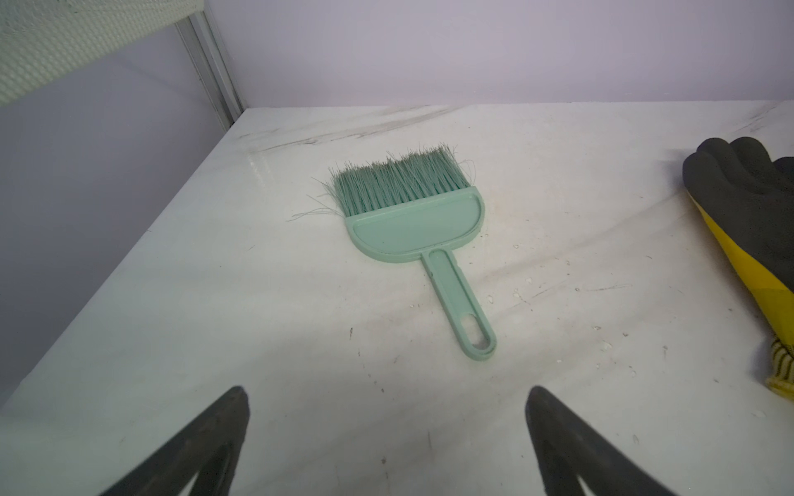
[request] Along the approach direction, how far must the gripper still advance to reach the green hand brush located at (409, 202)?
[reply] 16.8 centimetres
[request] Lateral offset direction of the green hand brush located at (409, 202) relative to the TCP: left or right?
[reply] right
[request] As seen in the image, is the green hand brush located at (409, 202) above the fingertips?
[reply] yes
